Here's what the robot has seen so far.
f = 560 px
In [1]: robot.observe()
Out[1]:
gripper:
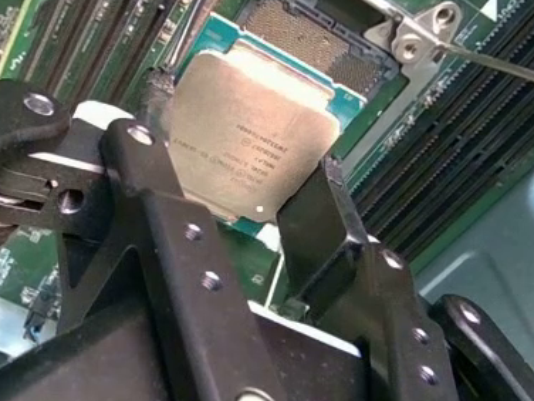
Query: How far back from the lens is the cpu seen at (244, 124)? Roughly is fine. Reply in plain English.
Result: Looking through the camera, the cpu seen at (244, 124) is about 14 centimeters away.
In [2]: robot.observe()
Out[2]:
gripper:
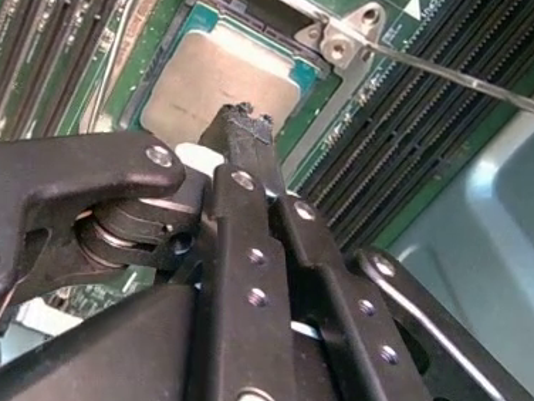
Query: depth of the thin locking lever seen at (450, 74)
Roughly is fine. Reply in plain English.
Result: From the lens, the thin locking lever seen at (450, 74) is about 14 centimeters away.
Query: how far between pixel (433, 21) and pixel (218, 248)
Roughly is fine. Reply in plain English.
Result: distance from pixel (433, 21) to pixel (218, 248) is roughly 12 centimeters
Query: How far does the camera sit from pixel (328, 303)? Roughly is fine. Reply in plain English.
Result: Pixel (328, 303) lies at roughly 10 centimeters from the camera.
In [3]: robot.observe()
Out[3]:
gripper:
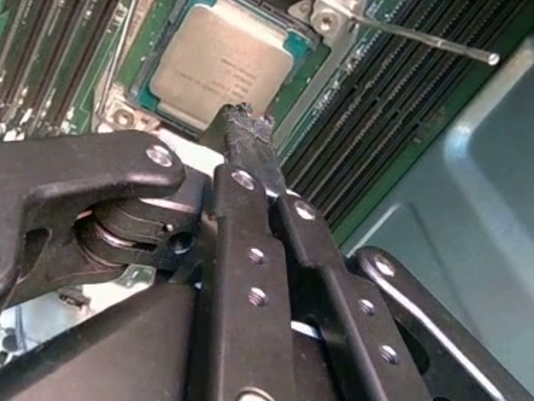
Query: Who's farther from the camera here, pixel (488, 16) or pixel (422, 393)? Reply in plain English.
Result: As for pixel (488, 16) and pixel (422, 393), the farther away is pixel (488, 16).
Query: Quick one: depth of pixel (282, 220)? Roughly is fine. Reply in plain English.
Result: Pixel (282, 220) sits 12 centimeters from the camera.
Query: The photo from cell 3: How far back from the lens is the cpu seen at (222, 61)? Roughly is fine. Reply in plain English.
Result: The distance from the camera to the cpu seen at (222, 61) is 20 centimeters.
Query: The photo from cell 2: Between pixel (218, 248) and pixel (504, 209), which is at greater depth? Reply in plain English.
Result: Of pixel (218, 248) and pixel (504, 209), the camera is farther from pixel (504, 209).
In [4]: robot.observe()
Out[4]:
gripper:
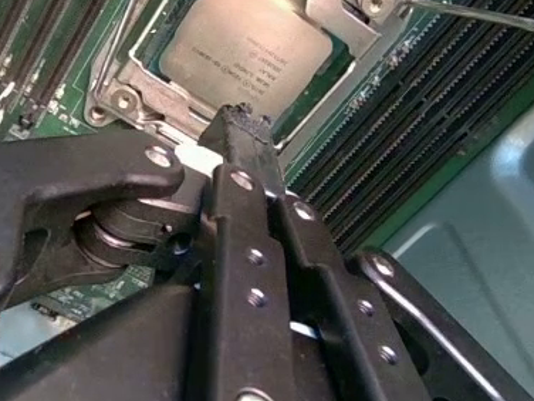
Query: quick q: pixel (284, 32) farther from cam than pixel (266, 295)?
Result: Yes
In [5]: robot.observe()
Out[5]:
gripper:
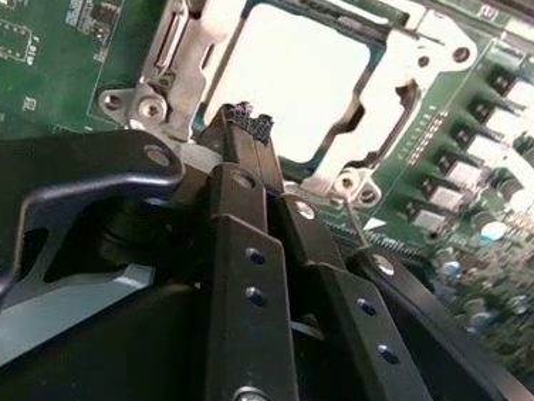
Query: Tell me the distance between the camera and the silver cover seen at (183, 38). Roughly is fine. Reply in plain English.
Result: The distance between the lens and the silver cover seen at (183, 38) is 16 centimeters.
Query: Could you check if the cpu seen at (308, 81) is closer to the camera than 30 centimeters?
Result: Yes
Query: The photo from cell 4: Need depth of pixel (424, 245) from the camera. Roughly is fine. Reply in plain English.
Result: The camera's distance to pixel (424, 245) comes out to 21 centimeters.
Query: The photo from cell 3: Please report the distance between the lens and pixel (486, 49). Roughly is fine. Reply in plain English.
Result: The distance between the lens and pixel (486, 49) is 21 centimeters.
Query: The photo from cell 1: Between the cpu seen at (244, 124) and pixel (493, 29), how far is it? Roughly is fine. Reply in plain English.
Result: In the real scene, pixel (493, 29) and the cpu seen at (244, 124) are separated by 9 centimeters, point to point.
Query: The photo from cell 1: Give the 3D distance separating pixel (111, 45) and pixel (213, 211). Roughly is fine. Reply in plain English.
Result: Between pixel (111, 45) and pixel (213, 211), the distance is 6 centimeters.
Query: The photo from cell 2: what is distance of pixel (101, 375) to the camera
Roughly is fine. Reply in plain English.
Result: From where the picture was taken, pixel (101, 375) is about 6 centimeters away.
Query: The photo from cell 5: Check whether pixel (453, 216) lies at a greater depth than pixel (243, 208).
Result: Yes
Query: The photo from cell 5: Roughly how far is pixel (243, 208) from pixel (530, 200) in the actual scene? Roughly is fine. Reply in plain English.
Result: From pixel (243, 208) to pixel (530, 200) it is 13 centimeters.
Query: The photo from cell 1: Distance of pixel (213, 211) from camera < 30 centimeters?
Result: Yes
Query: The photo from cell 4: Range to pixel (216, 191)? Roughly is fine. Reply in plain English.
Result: Relative to the camera, pixel (216, 191) sits at a depth of 11 centimeters.
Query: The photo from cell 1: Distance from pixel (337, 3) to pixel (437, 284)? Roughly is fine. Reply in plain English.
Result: Going straight from pixel (437, 284) to pixel (337, 3) covers 11 centimeters.
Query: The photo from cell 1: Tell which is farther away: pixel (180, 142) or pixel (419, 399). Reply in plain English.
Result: Comparing how far pixel (180, 142) and pixel (419, 399) are from the camera, the farther is pixel (180, 142).
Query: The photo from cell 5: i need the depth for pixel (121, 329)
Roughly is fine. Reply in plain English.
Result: The camera is separated from pixel (121, 329) by 8 centimeters.
